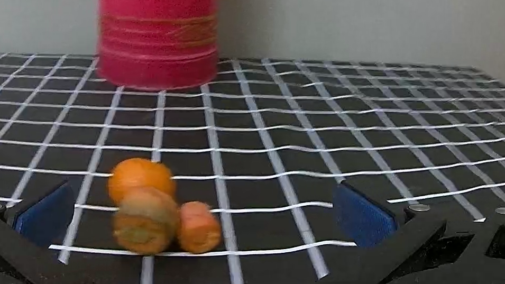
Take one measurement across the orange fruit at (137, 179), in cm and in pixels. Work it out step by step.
Real span ≈ 3.7 cm
Opposite edges: (107, 184), (172, 175)
Span in the image = √((172 − 107)² + (184 − 175)²) = 66 px
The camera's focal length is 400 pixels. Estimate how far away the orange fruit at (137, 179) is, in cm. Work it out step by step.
Distance from the camera = focal length × real span / span in the image = 400 × 3.7 / 66 = 22.4 cm
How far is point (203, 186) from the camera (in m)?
0.262
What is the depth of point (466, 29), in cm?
58.6
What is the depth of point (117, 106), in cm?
37.7
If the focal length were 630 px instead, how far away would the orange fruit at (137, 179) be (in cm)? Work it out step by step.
Distance from the camera = focal length × real span / span in the image = 630 × 3.7 / 66 = 35.3 cm
